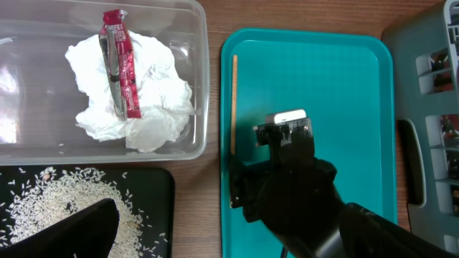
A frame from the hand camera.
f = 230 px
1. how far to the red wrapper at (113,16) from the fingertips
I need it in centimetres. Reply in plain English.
The red wrapper at (113,16) lies roughly 25 cm from the fingertips.
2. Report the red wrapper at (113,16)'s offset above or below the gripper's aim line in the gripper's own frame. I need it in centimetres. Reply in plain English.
The up/down move of the end effector in its own frame that lines it up with the red wrapper at (113,16) is 7 cm up.
